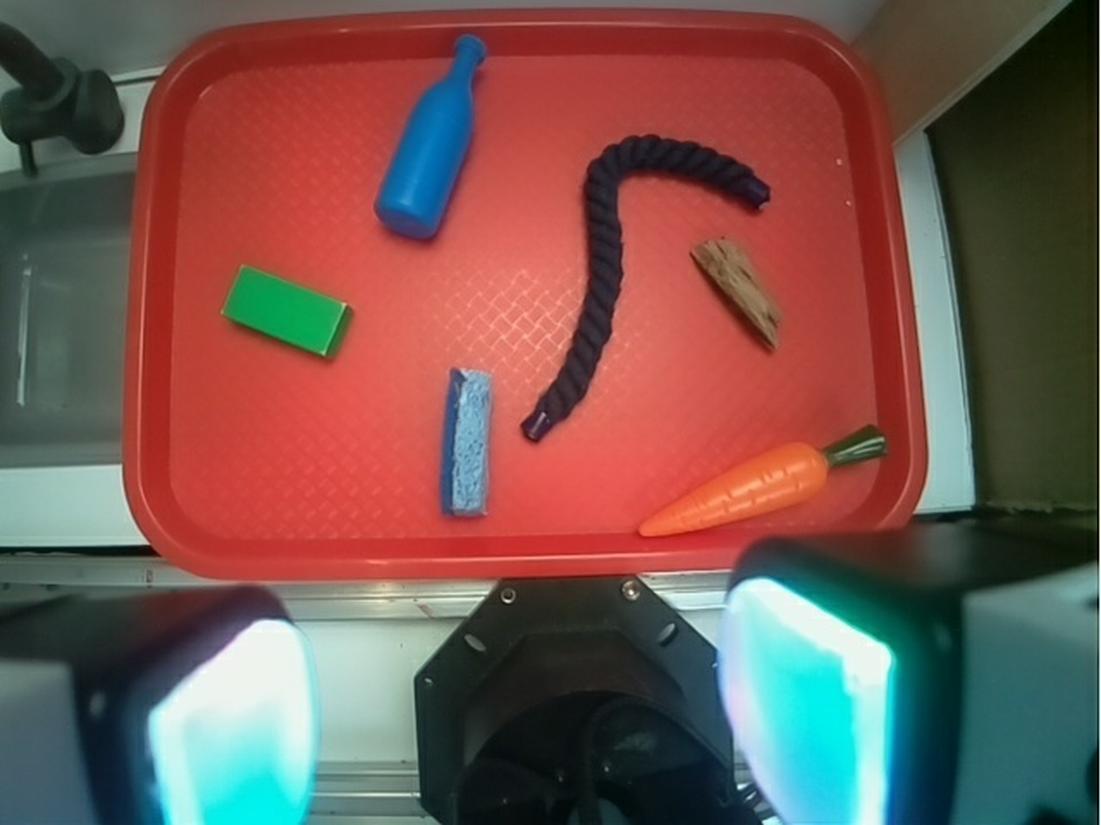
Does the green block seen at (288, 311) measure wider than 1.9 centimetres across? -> yes
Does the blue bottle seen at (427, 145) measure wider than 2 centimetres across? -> yes
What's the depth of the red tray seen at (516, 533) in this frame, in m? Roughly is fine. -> 0.29 metres
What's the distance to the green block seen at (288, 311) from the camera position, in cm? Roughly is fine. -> 29 centimetres
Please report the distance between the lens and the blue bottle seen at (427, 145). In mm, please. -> 277 millimetres
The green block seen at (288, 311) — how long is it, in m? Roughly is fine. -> 0.06 metres
